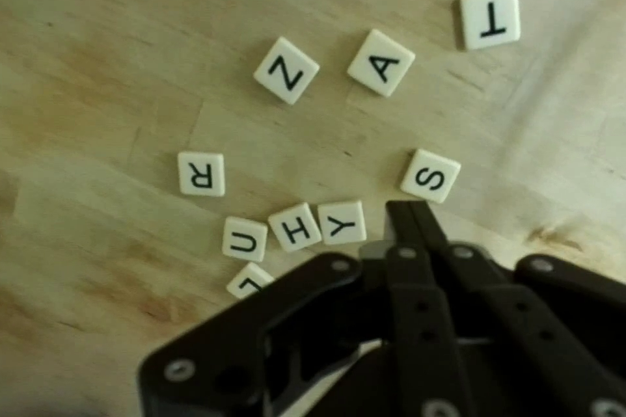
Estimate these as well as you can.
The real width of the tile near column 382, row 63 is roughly 0.7 inches.
